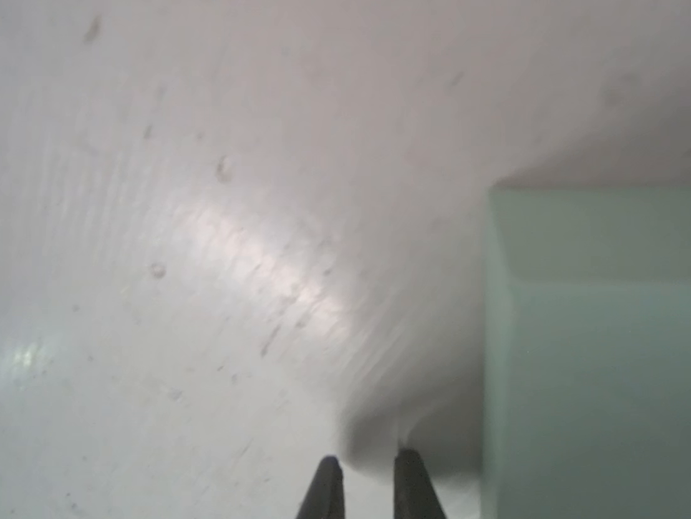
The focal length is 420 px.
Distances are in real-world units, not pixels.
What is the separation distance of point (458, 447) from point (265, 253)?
0.190ft

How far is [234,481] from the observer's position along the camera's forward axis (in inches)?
4.51

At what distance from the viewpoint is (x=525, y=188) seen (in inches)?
2.90

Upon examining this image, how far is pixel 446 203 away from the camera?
0.077m

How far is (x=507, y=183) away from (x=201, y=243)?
6.1 cm

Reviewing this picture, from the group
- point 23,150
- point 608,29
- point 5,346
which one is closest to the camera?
point 608,29

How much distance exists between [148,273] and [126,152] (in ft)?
0.085

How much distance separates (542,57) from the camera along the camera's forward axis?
0.215ft

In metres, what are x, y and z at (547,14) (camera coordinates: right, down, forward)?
(0.031, -0.035, 0.063)

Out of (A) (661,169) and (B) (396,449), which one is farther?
(B) (396,449)

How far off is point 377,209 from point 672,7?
51 millimetres

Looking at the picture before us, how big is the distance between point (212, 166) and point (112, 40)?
2.8 centimetres

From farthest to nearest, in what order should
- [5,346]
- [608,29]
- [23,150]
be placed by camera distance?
[5,346] → [23,150] → [608,29]

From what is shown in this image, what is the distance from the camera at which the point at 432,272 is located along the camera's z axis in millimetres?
82

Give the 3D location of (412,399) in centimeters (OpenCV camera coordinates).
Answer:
(1.4, 2.8, 9.4)

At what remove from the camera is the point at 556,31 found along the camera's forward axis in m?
0.064

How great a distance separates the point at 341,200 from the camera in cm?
8.0

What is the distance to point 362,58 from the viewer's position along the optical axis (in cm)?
6.9

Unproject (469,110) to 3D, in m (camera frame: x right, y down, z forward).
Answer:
(0.021, -0.024, 0.070)

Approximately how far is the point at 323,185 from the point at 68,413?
99 mm

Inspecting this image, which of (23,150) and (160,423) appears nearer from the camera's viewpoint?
(23,150)

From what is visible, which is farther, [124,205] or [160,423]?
[160,423]

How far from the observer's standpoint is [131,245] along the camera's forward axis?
9.1cm
